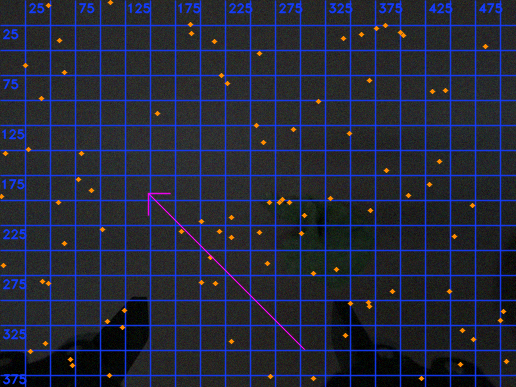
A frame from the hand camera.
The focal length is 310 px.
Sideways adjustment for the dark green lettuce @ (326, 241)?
8.8 cm right
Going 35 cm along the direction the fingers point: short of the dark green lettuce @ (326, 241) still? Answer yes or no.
No
